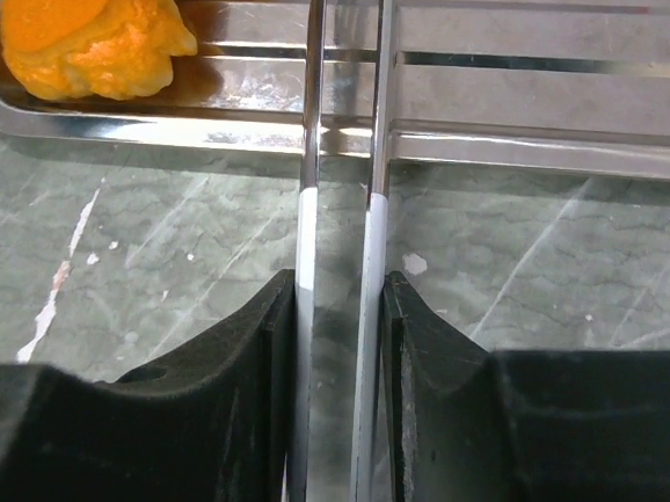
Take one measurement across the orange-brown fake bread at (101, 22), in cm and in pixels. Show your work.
Actual size ≈ 6.1 cm
Edge pixels: (0, 22), (182, 22)
Size in pixels = 182 - 0 = 182 px
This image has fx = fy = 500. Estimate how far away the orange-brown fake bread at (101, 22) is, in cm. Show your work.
Distance = focal length * actual size / size in pixels = 500 * 6.1 / 182 = 16.8 cm
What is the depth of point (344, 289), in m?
0.163
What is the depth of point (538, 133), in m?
0.167
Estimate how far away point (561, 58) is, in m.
0.173
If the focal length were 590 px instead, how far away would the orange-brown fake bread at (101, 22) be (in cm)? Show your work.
Distance = focal length * actual size / size in pixels = 590 * 6.1 / 182 = 19.8 cm
